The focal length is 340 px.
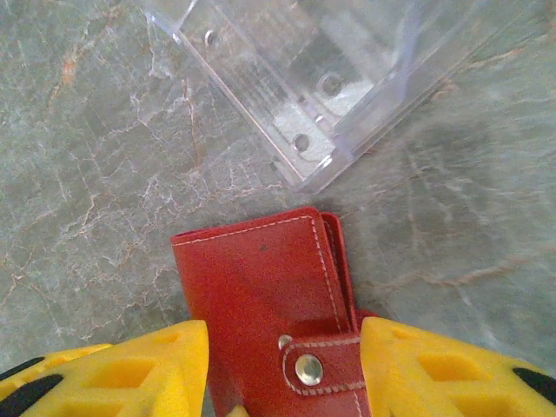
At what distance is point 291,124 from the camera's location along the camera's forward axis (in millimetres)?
139

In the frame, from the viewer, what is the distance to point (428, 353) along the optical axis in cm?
7.0

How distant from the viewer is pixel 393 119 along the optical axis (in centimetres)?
12.3

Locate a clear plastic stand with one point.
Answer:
[330, 78]

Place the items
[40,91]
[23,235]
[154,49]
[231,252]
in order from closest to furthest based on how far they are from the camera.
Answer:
[231,252], [154,49], [40,91], [23,235]

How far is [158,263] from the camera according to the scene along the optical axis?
17.9 cm

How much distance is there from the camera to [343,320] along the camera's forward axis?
123 millimetres

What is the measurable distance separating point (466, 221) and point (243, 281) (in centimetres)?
8.5

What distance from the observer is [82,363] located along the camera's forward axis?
0.07 metres

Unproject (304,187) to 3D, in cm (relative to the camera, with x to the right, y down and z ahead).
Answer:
(0.9, -0.8, 14.0)

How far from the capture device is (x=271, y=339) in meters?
0.13

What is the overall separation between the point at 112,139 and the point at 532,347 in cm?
20.6

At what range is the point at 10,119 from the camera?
21.6 cm

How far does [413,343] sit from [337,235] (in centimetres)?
5.9

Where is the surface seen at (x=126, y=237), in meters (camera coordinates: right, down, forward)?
(-0.085, 0.018, 0.186)

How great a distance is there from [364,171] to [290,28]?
0.06 meters

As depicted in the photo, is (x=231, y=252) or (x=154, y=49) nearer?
(x=231, y=252)

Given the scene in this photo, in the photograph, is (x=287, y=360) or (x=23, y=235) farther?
(x=23, y=235)
